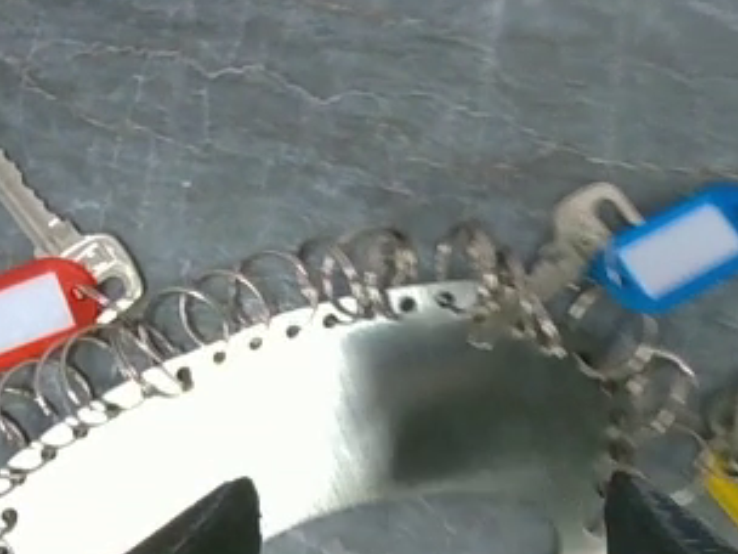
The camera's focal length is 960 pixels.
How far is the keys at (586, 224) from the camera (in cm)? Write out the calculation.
True span ≈ 3.2 cm
Edge pixels: (529, 277), (622, 192)
Span in pixels = √((622 - 529)² + (277 - 192)²) = 126 px
Distance from the camera = focal length · true span / span in pixels = 960 · 3.2 / 126 = 24.4 cm
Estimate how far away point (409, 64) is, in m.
0.236
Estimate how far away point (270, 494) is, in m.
0.239
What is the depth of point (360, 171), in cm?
23.6
